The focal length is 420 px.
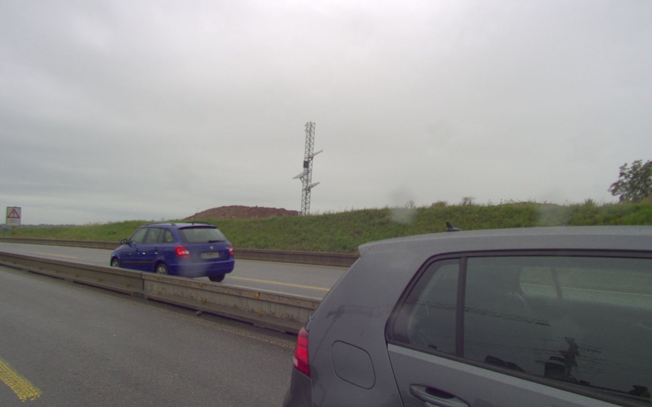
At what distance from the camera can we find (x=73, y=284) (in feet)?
34.6

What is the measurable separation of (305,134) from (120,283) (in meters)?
36.0

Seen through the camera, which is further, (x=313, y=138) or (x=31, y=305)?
(x=313, y=138)

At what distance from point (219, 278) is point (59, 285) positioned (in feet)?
16.1

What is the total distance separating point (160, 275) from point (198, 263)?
4.99 ft

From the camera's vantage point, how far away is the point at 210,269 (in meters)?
8.27

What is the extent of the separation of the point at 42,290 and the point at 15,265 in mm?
6760

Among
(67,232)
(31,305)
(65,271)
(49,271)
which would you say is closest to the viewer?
(31,305)

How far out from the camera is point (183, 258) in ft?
29.0

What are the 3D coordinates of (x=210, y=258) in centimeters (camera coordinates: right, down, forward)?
(-232, 106, 830)

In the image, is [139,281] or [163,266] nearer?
[139,281]

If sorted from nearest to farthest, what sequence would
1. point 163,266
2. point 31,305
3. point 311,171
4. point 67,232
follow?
1. point 31,305
2. point 163,266
3. point 311,171
4. point 67,232

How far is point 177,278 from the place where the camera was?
9.03 m

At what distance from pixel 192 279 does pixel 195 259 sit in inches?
15.6

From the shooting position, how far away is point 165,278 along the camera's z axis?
7769 mm

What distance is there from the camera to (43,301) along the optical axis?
808 centimetres

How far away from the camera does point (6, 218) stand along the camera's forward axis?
4427 cm

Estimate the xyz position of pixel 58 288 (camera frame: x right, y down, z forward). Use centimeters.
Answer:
(-629, 194, 972)

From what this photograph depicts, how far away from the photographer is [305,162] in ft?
144

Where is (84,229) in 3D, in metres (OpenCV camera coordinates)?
(-30.28, 3.11, 52.01)

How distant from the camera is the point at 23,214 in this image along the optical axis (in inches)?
1782

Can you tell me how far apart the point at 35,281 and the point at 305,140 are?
34572mm

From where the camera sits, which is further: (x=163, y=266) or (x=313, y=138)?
(x=313, y=138)
